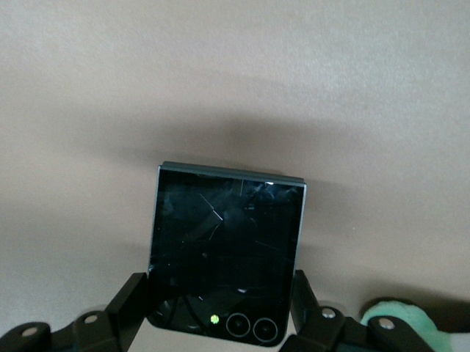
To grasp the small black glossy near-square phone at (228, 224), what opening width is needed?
6.9 cm

